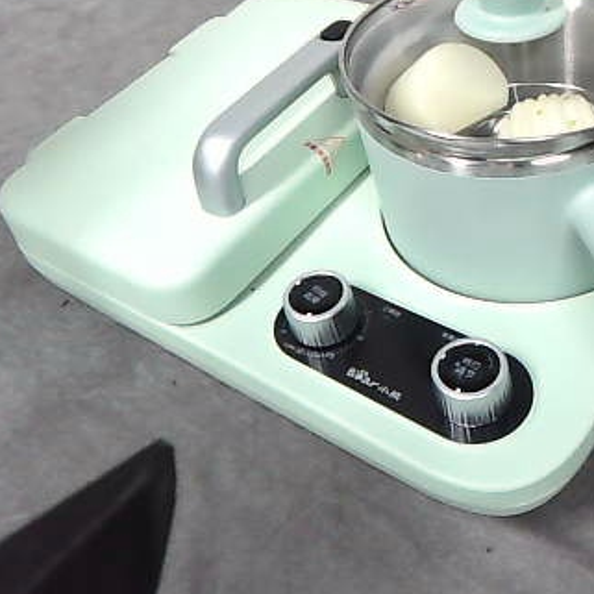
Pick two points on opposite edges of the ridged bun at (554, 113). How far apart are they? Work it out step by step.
Real size ≈ 4.6 cm
Opposite edges: (495, 128), (592, 105)
Size in the image = √((592 - 495)² + (128 - 105)²) = 100 px
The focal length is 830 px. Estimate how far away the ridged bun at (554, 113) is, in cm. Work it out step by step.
Distance = focal length · real size / size in the image = 830 · 4.6 / 100 = 38.2 cm
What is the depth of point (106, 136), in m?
0.486
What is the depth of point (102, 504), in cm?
10.0
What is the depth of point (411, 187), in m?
0.370
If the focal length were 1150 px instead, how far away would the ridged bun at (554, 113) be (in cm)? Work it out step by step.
Distance = focal length · real size / size in the image = 1150 · 4.6 / 100 = 52.9 cm
